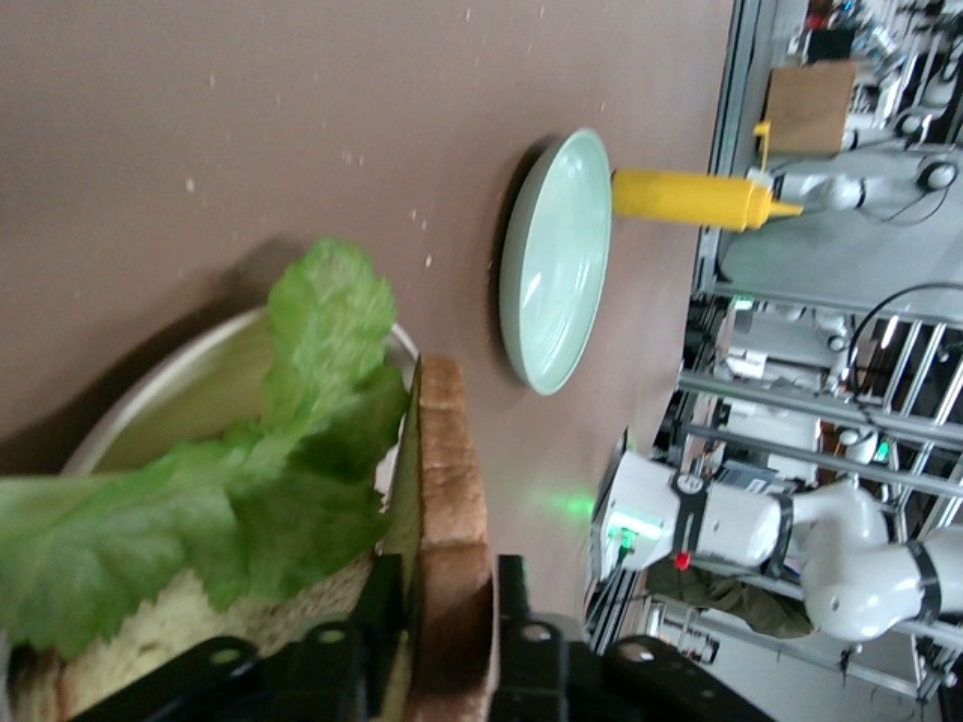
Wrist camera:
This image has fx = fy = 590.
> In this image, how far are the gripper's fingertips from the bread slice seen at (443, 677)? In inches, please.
approx. 1.7 in
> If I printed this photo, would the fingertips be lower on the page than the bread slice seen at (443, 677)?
no
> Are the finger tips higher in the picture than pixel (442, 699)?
yes
